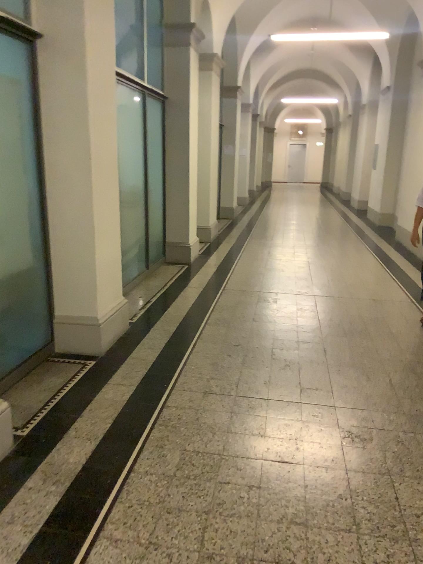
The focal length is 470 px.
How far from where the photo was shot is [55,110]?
3.14m

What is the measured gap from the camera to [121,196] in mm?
3723

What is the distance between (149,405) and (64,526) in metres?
0.99

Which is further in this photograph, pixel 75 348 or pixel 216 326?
pixel 216 326

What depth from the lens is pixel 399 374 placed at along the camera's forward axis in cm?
326

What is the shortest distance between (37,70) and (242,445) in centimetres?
267

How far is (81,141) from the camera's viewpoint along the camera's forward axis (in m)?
3.16

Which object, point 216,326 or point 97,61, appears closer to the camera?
point 97,61

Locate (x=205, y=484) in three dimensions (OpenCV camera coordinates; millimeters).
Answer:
(-26, 948, 2123)

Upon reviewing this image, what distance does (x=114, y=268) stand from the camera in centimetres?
374

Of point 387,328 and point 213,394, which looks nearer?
point 213,394

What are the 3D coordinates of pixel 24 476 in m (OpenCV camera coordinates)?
(-0.85, 0.91, 2.13)

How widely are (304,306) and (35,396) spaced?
9.24ft

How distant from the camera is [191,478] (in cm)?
217

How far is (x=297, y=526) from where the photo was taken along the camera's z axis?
1903 mm

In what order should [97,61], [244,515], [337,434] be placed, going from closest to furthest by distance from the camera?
[244,515], [337,434], [97,61]

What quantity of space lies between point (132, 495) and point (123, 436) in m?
0.46

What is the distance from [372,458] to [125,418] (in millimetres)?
1327

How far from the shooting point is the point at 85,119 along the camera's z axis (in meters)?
3.13

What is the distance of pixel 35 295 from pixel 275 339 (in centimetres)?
190

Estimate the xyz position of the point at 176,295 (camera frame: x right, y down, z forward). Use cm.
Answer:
(-36, 20, 492)

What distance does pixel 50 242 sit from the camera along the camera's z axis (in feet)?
11.1

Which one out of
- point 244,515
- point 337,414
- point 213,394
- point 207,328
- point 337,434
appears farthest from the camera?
point 207,328
